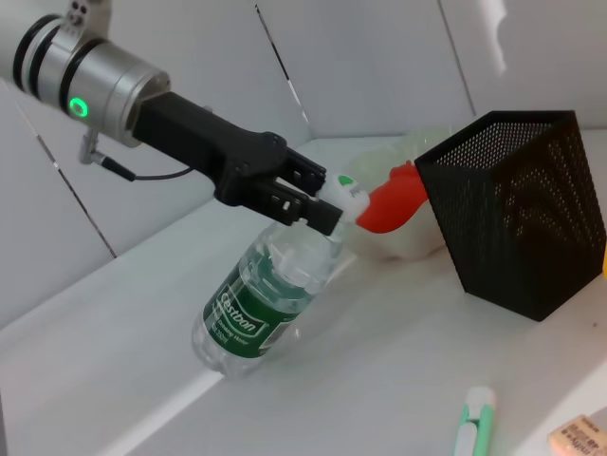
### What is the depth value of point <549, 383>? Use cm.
31.7

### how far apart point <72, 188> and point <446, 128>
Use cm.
58.0

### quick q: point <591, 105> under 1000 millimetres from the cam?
yes

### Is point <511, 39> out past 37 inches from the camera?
no

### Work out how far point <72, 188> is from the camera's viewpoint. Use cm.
88.3

